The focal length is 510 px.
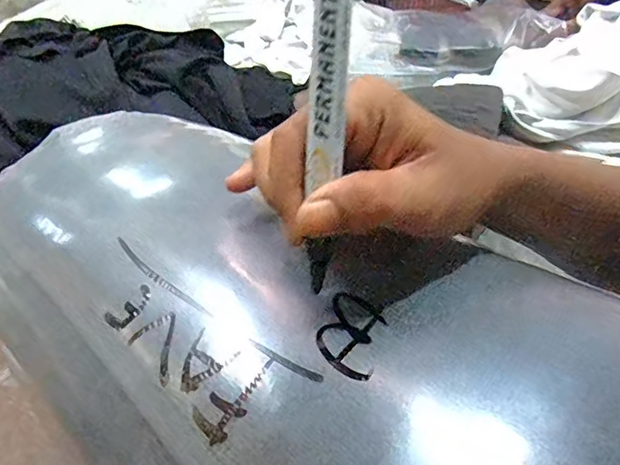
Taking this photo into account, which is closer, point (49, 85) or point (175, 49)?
point (49, 85)

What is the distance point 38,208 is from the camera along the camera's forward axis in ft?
1.26

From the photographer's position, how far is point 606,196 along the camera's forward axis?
0.31 m

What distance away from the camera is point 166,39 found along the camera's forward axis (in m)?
1.25

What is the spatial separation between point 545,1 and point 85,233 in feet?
6.99

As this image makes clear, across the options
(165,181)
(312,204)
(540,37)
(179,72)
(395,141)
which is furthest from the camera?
(540,37)

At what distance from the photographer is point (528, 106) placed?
1.14 m

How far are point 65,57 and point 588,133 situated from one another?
3.836ft

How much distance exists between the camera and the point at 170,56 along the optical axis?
1.22 meters

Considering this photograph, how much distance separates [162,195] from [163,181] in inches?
0.53

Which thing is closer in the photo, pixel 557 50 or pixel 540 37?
pixel 557 50

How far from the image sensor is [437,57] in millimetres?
1608

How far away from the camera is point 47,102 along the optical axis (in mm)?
1053

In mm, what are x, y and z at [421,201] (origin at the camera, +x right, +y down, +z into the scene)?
(44, -13, 206)

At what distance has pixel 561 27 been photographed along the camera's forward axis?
156.6cm

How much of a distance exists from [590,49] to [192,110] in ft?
2.99

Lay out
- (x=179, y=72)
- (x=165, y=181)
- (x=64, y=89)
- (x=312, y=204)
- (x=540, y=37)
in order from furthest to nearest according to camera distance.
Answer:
(x=540, y=37), (x=179, y=72), (x=64, y=89), (x=165, y=181), (x=312, y=204)

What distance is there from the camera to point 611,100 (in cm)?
107.4

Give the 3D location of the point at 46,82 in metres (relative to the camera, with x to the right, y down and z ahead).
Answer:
(-0.577, -0.330, 1.093)

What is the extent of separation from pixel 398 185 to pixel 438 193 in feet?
0.07

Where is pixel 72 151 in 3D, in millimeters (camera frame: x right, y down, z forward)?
(-196, -67, 414)

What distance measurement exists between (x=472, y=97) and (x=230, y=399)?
3.437 feet

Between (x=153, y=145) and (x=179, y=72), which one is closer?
(x=153, y=145)
